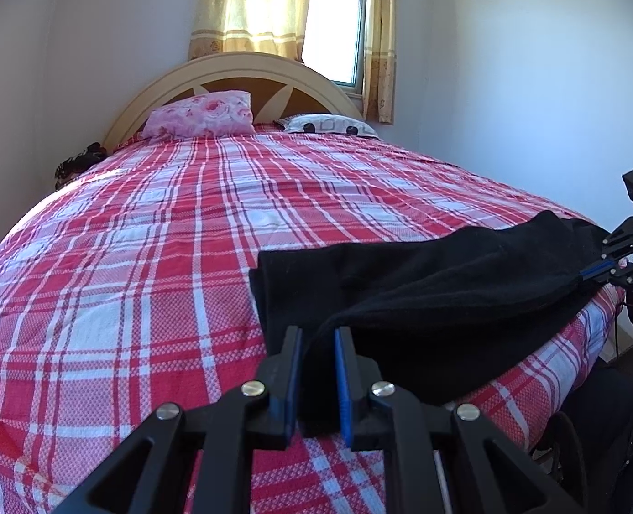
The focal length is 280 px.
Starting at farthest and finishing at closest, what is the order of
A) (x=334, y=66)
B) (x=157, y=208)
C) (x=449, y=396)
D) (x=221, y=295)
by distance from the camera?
1. (x=334, y=66)
2. (x=157, y=208)
3. (x=221, y=295)
4. (x=449, y=396)

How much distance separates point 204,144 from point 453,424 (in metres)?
1.178

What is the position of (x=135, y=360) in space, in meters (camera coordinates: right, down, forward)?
(-0.111, 0.063, 0.136)

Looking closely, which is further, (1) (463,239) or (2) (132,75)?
(2) (132,75)

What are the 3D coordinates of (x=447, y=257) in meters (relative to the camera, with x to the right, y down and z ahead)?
(0.120, 0.000, 0.237)

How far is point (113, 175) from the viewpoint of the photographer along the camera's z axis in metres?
0.540

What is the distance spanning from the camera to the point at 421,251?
0.244 metres

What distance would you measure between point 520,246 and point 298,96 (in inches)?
73.15

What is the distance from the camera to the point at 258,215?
34.9cm

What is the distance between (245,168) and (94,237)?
0.350 meters

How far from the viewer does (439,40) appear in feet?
5.893

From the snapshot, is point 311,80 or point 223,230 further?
point 311,80

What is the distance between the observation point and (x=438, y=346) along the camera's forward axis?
0.149m

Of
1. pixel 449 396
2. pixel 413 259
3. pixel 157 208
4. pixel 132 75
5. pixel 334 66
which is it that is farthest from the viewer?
pixel 334 66

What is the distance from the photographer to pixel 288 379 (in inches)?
3.26

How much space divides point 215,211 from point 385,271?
244mm

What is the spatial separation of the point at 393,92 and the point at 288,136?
1.147m

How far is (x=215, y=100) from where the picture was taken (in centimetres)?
118.7

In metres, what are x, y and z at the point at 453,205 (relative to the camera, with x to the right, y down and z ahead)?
(0.244, -0.092, 0.450)

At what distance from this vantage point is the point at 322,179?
534 mm

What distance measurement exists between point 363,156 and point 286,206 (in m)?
0.592

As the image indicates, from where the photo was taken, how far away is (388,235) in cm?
33.1

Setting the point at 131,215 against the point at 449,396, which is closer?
the point at 449,396
